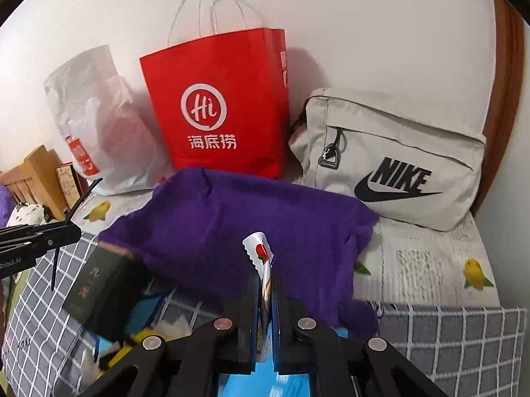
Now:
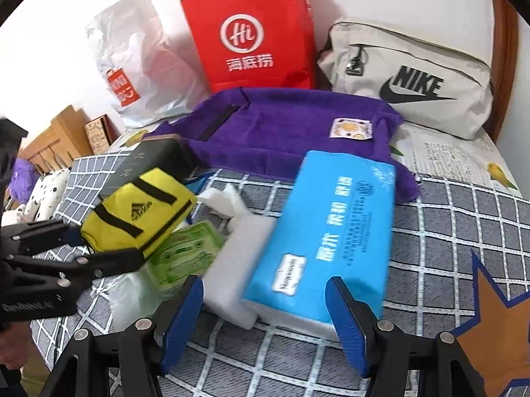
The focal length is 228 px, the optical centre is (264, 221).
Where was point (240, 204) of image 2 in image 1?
hidden
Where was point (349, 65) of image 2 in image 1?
[323, 153]
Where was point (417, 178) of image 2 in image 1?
[379, 313]
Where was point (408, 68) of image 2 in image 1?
[393, 161]
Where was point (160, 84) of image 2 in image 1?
[118, 160]
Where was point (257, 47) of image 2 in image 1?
[220, 126]
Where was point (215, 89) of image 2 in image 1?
[177, 164]
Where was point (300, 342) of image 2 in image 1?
out of view
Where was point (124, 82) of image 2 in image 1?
[82, 153]
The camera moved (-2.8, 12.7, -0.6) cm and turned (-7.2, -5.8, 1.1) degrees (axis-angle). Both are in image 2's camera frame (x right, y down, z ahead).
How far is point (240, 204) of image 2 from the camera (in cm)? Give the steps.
Match in image 1: hidden, so can't triangulate
Depth ≈ 24.1 cm
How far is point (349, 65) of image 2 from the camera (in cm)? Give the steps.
Match in image 1: (323, 153)
Lens distortion: too large to triangulate
Depth ≈ 31.0 cm
